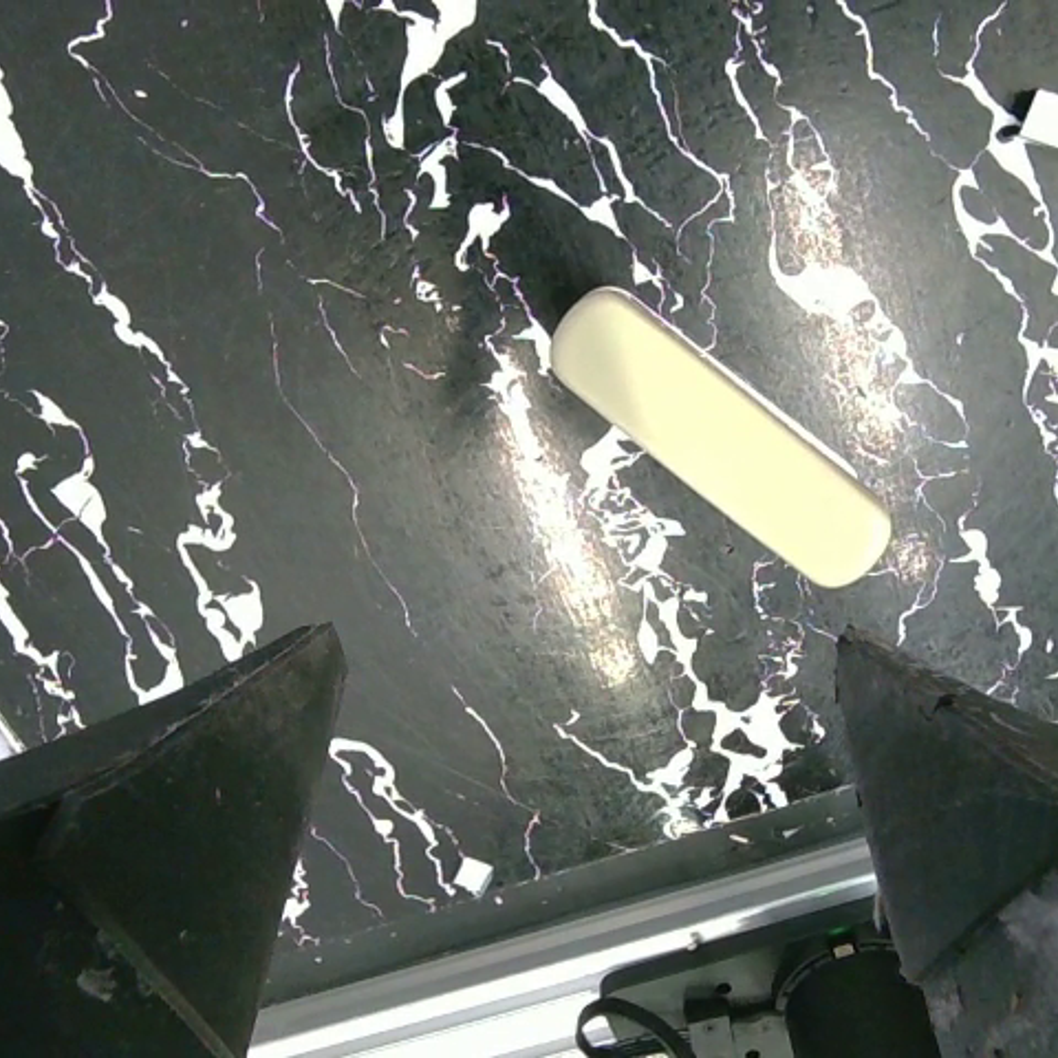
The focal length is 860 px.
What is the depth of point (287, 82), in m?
0.24
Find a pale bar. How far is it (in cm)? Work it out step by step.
Location: (719, 435)
Edges: (565, 314), (878, 561)
Apparent size = √((878 − 565)² + (561 − 314)²) = 399 px
Physical size ≈ 10.5 cm
Depth = focal length × physical size / apparent size = 860 × 10.5 / 399 = 22.6 cm
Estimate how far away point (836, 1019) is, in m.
0.30
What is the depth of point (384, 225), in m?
0.25
